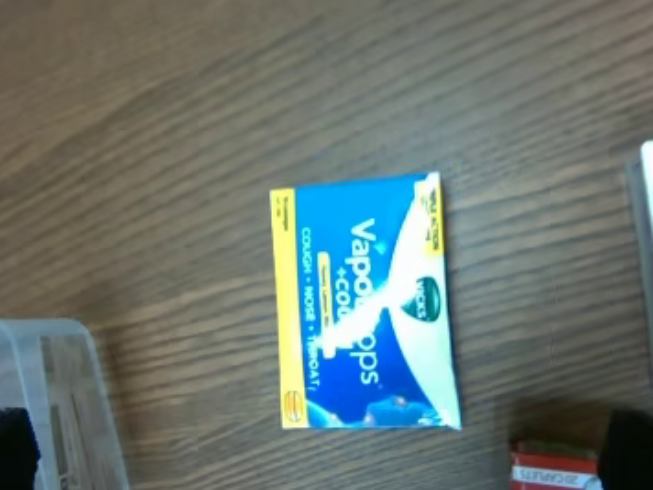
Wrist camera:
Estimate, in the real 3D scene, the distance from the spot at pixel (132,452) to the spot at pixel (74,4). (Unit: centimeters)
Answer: About 26.7 centimeters, straight-line.
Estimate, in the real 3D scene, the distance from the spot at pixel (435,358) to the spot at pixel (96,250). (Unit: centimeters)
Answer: About 20.1 centimeters, straight-line.
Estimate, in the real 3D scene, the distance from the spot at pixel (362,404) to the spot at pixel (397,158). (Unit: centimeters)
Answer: About 12.2 centimeters, straight-line.
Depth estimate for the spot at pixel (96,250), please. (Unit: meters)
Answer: It's 0.339 meters away.
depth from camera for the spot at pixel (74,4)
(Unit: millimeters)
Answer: About 354 millimeters from the camera.
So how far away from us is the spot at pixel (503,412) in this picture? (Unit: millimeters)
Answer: About 284 millimeters.
